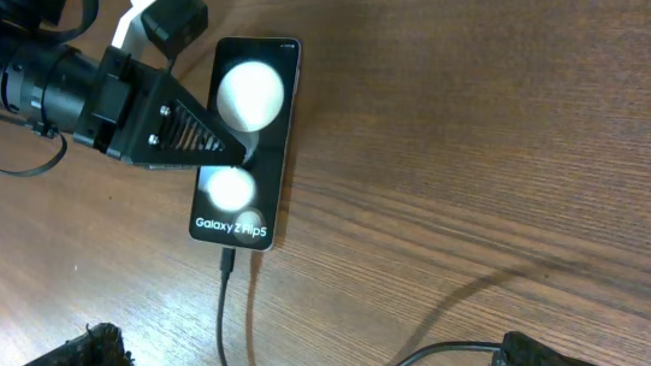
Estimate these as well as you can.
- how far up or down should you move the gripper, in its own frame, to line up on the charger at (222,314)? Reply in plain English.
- The gripper's vertical error to the charger at (222,314), expressed in its own frame, is 0.148 metres down.
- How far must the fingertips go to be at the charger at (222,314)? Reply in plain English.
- The gap from the gripper tips to the charger at (222,314) is around 0.250 metres.
